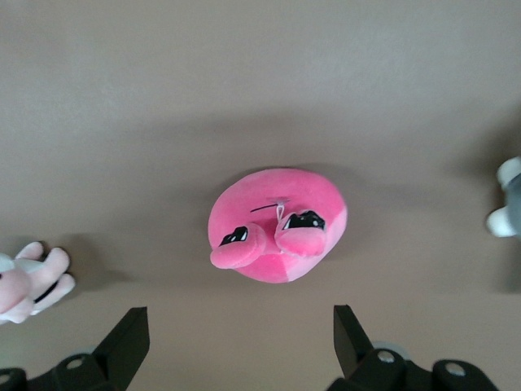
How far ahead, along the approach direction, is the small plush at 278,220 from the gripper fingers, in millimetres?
Still 188 mm.
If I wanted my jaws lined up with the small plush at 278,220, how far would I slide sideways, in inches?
Best guess: 1.2 in to the right.
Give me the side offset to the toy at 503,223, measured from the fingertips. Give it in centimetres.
34.6 cm to the right, more or less.
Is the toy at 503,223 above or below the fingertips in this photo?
The toy at 503,223 appears above the fingertips in the photo.
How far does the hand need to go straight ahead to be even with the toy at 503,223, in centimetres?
The toy at 503,223 is 26.5 cm ahead.
